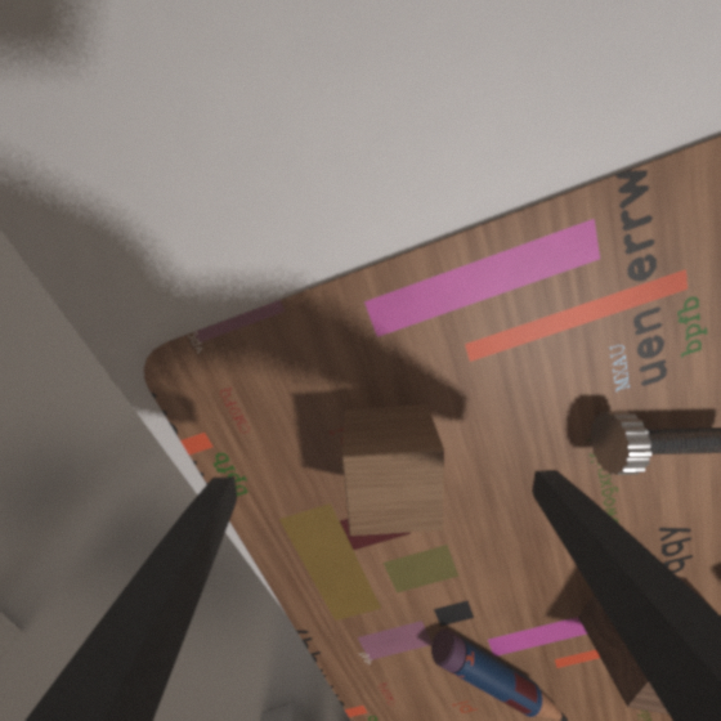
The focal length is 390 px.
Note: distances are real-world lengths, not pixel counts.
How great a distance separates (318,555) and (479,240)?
15.6cm

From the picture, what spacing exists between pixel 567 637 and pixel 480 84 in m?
0.26

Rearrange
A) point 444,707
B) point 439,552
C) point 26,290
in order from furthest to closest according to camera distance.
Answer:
1. point 26,290
2. point 444,707
3. point 439,552

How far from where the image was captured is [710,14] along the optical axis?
11.7cm

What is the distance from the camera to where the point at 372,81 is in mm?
122

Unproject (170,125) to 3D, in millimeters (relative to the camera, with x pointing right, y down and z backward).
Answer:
(-61, -76, -126)

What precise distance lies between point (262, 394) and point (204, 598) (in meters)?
1.35

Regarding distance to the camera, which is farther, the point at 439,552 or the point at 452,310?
the point at 439,552

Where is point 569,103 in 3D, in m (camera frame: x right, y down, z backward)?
(0.067, -0.082, -0.125)

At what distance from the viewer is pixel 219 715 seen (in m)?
1.42

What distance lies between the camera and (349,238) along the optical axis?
0.454 ft

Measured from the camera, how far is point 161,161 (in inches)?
5.09

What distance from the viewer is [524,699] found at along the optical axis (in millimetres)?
202

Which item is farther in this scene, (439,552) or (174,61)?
(439,552)

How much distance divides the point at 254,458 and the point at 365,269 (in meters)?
0.09

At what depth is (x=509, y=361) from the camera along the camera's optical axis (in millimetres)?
152

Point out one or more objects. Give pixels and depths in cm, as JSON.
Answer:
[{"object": "marker", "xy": [491, 676], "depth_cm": 19.6}, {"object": "bolt", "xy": [631, 442], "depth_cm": 14.0}]

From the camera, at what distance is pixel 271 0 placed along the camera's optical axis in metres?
0.12
